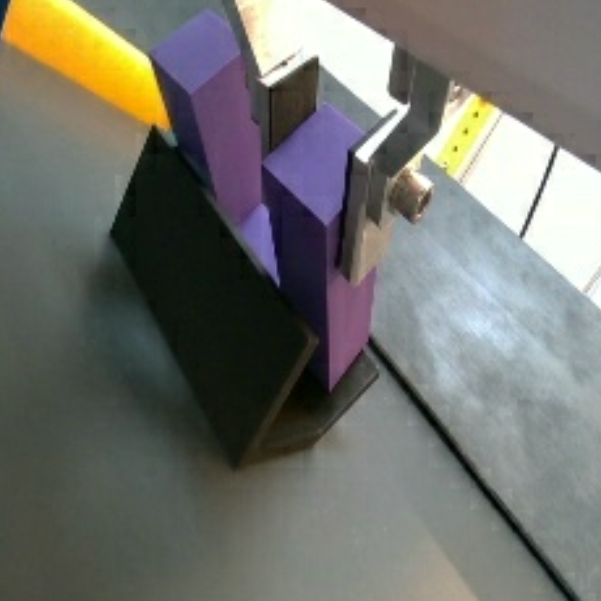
**Question:** the depth at pixel <516, 550> (centimetres)?
**Answer:** 28.1

**Question:** Could you figure out which of pixel <267, 43> and pixel <471, 330> is farther away?
**Answer:** pixel <471, 330>

**Question:** camera to pixel <273, 442> distance pls
Answer in centimetres.
**Answer:** 16.5

**Question:** What depth does the camera see pixel <56, 385> at (centimetres)?
**Answer:** 12.4

**Question:** i need the depth for pixel <111, 526>
Answer in centimetres.
**Answer:** 10.6

**Question:** Camera distance of pixel <380, 202> (centimetres)?
**Answer:** 11.1

**Question:** Report the point-to-point distance between pixel <56, 385> and pixel <516, 550>. Answer in centimetres.
**Answer:** 29.5

